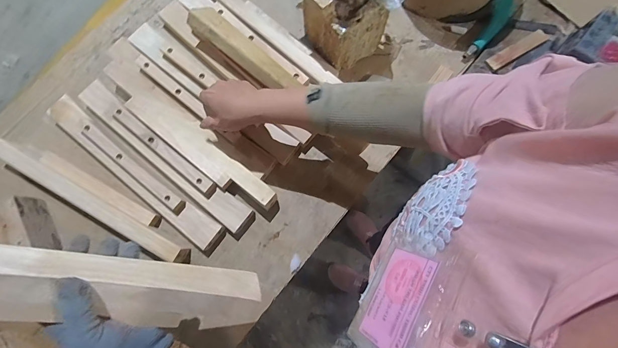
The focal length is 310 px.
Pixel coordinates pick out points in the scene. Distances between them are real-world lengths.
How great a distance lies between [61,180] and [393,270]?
1.796 feet

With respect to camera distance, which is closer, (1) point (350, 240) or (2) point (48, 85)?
(2) point (48, 85)

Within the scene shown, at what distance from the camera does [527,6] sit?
0.625 meters

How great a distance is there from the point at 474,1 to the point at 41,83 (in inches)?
32.71

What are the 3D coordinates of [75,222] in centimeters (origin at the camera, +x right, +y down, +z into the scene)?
(-40.7, 8.4, 53.9)

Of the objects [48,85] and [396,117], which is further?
[48,85]

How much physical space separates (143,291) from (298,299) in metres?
1.104

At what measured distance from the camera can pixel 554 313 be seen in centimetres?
16.2

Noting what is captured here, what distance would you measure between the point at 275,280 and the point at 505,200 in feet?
1.294

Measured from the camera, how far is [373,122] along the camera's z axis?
1.191 feet

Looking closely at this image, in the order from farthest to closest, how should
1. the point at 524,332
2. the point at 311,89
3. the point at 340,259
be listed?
the point at 340,259, the point at 311,89, the point at 524,332

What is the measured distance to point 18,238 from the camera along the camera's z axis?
1.574ft

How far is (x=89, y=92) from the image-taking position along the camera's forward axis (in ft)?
1.824

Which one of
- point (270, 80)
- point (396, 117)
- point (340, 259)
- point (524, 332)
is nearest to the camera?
point (524, 332)

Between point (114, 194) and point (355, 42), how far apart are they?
47.7 centimetres

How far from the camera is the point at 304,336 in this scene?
1.264 meters

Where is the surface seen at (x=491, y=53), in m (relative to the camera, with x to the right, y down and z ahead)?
(0.353, -0.232, 0.598)

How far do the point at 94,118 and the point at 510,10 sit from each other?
819mm

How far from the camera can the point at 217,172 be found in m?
0.506

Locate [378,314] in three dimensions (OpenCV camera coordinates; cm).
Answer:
(5.6, 11.4, 25.0)

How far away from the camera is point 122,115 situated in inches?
20.68

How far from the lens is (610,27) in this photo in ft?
1.654

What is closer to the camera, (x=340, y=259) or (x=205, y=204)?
(x=205, y=204)
